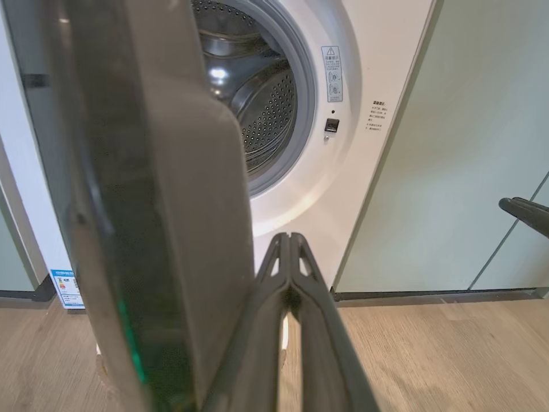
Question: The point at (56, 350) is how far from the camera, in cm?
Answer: Looks like 57.2 cm.

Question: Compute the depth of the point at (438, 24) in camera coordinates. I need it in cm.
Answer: About 36.4 cm.

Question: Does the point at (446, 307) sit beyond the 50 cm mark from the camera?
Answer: Yep

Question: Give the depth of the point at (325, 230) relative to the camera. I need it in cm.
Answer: Around 55.8 cm.

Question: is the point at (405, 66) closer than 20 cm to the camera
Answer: Nope

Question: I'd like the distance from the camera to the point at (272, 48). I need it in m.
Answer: That's 0.382 m.

